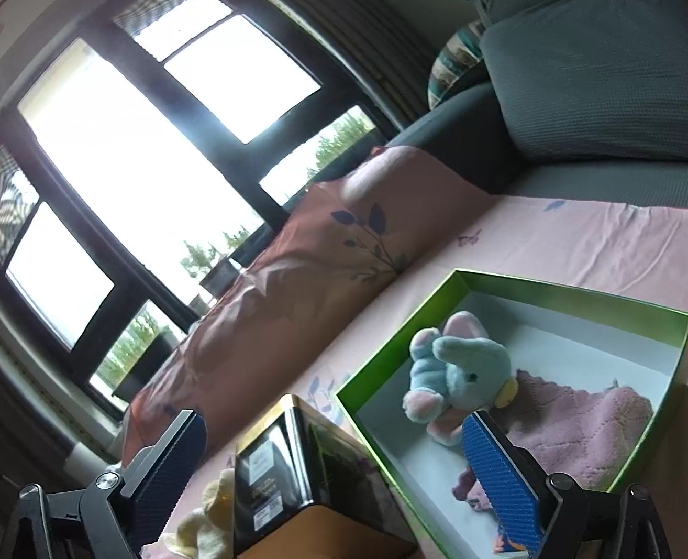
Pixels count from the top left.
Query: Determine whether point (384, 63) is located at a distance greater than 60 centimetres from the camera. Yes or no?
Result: yes
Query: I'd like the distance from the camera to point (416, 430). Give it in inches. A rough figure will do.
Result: 12 inches
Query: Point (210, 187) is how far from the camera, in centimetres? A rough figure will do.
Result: 126 centimetres
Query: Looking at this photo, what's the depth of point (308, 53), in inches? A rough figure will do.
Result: 47 inches
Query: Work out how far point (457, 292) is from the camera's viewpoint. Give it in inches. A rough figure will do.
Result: 14 inches
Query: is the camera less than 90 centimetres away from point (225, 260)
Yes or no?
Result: no
